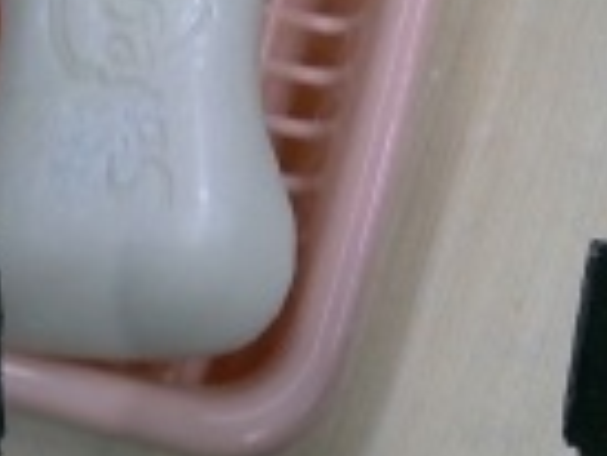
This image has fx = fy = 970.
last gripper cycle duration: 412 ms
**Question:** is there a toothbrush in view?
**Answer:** No, no toothbrush.

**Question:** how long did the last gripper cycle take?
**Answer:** The last gripper cycle took 412 ms.

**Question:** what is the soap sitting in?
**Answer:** The soap is sitting in a pink slotted dish.

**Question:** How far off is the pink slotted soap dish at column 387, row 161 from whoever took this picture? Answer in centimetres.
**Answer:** 14.7

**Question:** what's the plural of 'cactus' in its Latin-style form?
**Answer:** Cacti

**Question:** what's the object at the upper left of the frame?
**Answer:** It's a pale bar of soap with lettering pressed into it.

